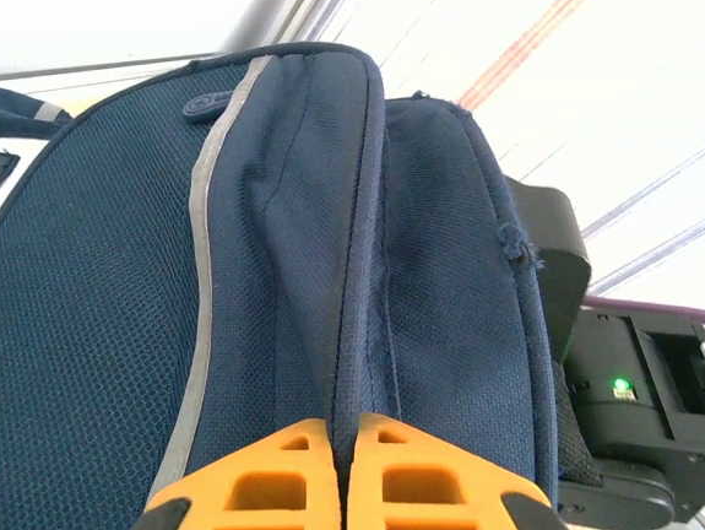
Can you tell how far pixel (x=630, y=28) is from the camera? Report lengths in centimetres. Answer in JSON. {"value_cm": 50.8}
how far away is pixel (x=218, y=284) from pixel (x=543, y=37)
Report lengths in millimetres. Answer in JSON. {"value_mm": 548}
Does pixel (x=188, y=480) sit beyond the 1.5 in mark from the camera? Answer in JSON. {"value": true}
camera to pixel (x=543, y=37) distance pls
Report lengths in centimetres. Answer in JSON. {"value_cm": 54.6}
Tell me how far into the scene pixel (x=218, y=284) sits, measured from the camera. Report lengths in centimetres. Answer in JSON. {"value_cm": 14.0}
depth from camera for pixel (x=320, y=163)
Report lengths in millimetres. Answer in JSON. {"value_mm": 141}
